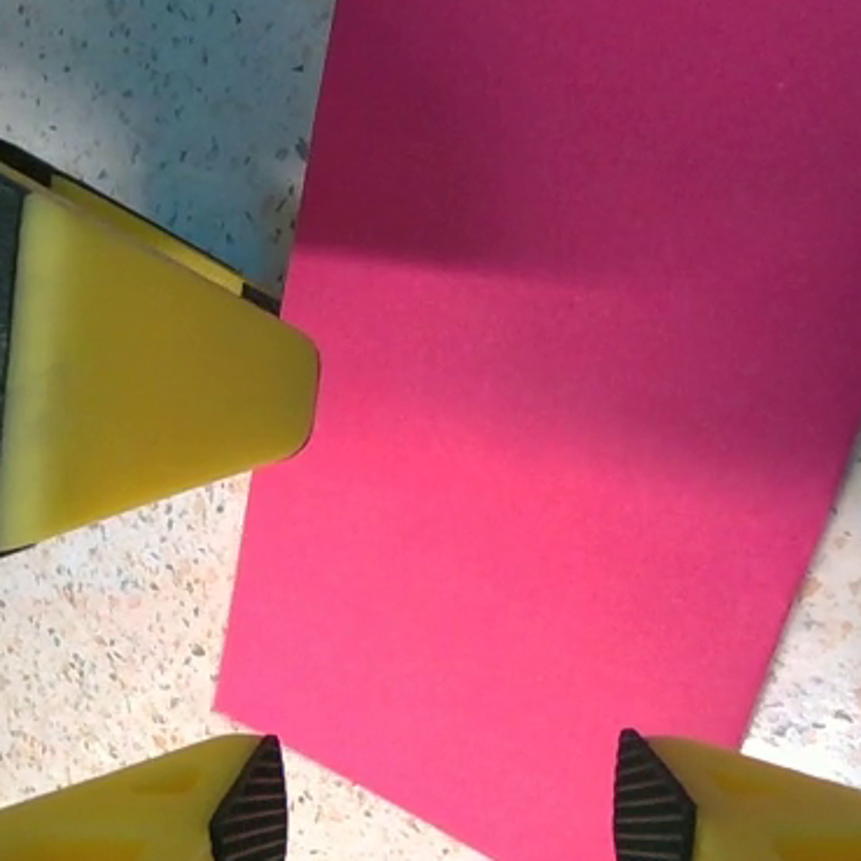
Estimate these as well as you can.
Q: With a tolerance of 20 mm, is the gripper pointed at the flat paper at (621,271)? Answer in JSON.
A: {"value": false}
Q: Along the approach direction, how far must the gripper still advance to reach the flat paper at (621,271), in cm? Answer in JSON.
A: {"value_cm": 7.6}
